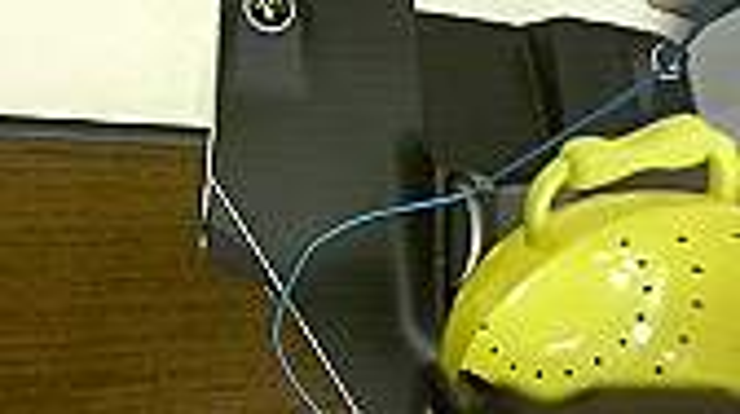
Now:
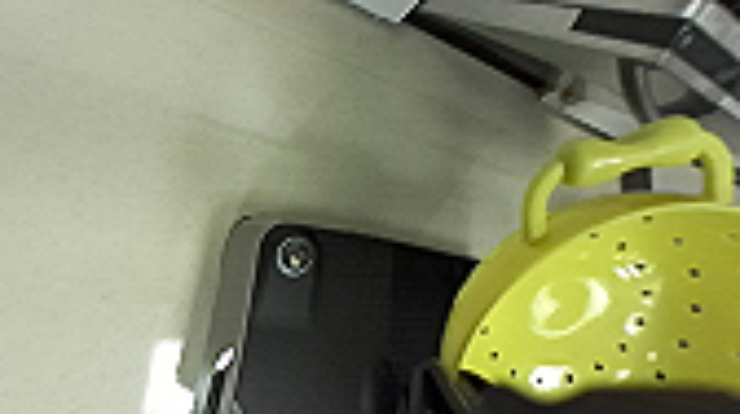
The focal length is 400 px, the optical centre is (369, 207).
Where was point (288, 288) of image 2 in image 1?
[265, 45]
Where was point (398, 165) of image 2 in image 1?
out of view
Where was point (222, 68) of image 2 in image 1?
out of view
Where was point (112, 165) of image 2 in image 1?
out of view
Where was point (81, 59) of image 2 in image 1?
out of view
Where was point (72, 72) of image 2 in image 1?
out of view
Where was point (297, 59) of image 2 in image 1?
out of view
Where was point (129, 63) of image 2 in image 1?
out of view
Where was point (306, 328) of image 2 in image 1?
[297, 96]
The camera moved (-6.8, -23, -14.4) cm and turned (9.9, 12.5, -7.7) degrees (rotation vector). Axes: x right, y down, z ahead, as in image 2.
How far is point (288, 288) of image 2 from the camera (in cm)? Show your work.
In image 1: (265, 45)
Lens distortion: small
Without the rotation = (265, 45) rotated by (-9.9, -12.5, 7.7) degrees = (193, 93)
Disparity in y = 93 − 288 = -195 px
Pixels from centre = 93 − 207 = -114 px
Depth = (focal length × move down − pixels from centre × move ahead) / disparity = (400 × (-23) − (-114) × (-14.4)) / (-195) = (-9200 − 1641.6) / (-195) = -10841.6 / (-195) = 55.6 cm
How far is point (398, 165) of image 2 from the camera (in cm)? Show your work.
In image 1: out of view, so can't triangulate
Depth by eye ≈ 104.5 cm
